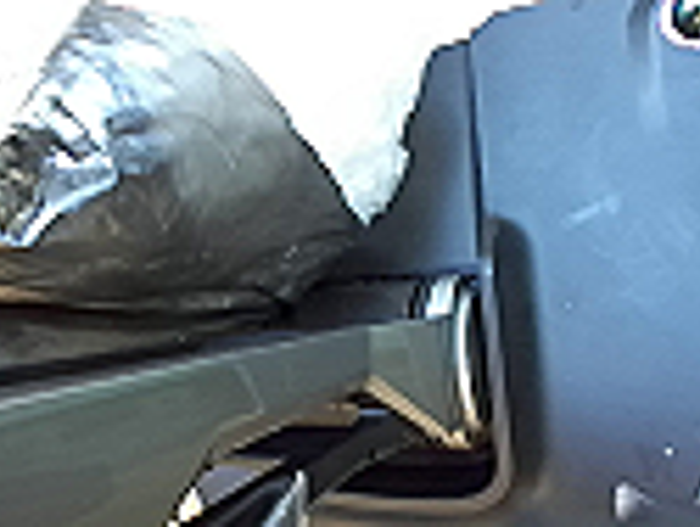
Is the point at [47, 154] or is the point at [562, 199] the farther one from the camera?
The point at [562, 199].

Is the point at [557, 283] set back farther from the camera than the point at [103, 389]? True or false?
True.

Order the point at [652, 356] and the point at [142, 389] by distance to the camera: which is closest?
The point at [142, 389].

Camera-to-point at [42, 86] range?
24.8 cm.

